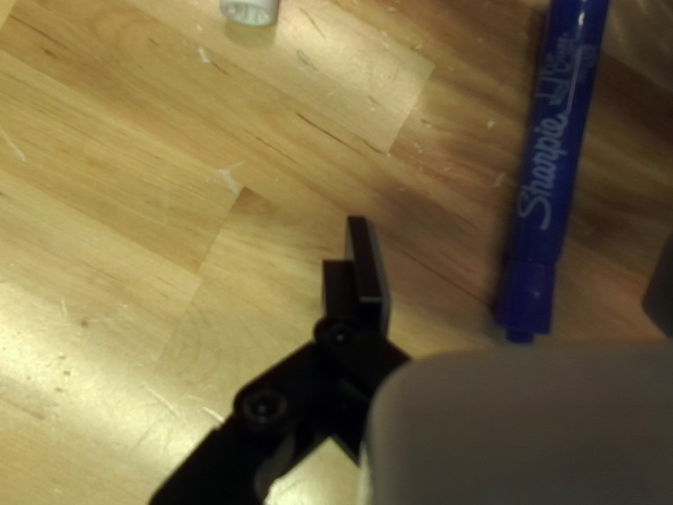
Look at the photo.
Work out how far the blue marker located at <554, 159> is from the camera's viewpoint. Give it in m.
0.168

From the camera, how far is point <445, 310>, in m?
0.182

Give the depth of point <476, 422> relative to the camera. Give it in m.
0.069

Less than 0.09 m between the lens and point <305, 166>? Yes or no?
No.

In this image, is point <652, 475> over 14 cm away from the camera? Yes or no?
No.

